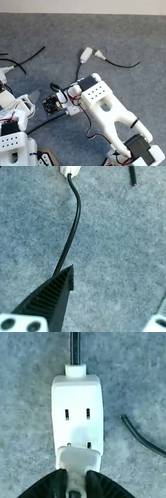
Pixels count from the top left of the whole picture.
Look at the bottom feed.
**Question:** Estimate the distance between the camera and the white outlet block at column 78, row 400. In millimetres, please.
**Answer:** Approximately 160mm.

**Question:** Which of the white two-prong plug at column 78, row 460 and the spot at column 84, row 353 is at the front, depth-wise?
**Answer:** The white two-prong plug at column 78, row 460, it seems.

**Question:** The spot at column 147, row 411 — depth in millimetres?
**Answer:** 204mm or so.

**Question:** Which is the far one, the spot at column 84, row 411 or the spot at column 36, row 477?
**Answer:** The spot at column 36, row 477 is further away.

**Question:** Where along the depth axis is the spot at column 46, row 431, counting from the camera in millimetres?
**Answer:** 191mm.

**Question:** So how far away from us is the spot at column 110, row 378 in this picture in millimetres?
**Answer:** About 184mm from the camera.

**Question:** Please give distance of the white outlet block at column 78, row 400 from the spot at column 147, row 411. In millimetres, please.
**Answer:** About 68mm, straight-line.

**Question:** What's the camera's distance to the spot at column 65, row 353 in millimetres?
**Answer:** Approximately 171mm.

